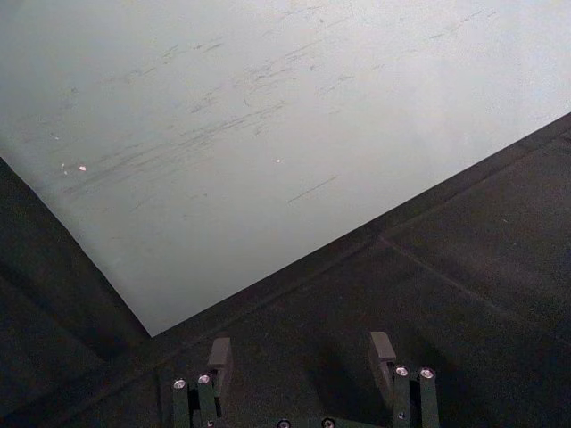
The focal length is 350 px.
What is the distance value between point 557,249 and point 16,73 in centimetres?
74.8

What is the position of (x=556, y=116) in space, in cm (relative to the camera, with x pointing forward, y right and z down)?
(95.6, 74.0, -25.5)

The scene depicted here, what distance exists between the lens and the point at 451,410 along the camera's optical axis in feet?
0.799

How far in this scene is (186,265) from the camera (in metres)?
0.726

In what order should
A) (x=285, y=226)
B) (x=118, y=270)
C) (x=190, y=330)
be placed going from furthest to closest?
(x=285, y=226), (x=118, y=270), (x=190, y=330)

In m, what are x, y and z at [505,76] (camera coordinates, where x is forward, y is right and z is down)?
(0.848, 0.532, -0.324)

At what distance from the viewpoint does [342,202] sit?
802 millimetres

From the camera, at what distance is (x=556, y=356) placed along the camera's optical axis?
25.8 centimetres

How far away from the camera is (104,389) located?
0.376 meters

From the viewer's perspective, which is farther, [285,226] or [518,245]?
[285,226]

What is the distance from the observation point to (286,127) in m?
0.702

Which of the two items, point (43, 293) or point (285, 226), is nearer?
point (43, 293)

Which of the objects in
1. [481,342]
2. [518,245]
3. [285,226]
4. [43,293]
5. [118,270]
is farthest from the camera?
[285,226]

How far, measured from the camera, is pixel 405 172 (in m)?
0.836

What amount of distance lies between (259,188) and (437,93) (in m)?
0.463

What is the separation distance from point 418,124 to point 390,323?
610mm

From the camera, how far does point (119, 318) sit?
0.662m

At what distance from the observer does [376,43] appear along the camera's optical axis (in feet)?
2.326

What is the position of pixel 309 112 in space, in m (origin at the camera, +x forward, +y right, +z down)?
(0.707, 0.045, -0.194)

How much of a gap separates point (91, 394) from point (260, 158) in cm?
47.3

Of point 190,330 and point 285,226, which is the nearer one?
point 190,330

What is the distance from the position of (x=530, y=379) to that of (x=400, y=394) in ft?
0.554

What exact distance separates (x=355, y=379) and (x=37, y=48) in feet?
2.082
